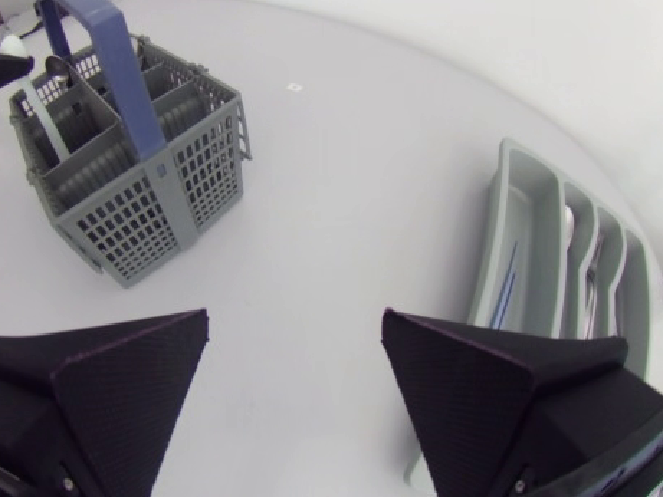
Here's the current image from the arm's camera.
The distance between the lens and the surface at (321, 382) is 23 centimeters.
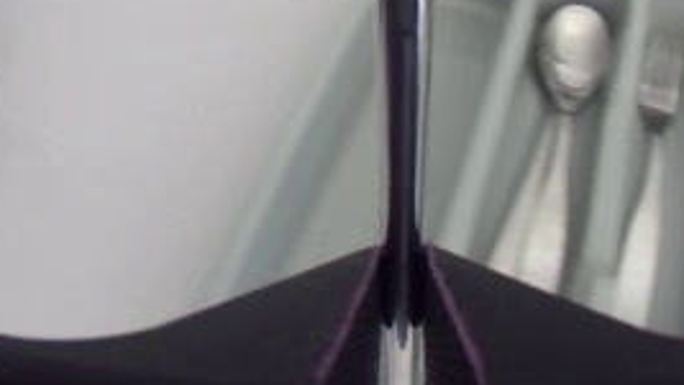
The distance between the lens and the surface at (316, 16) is 38 centimeters.
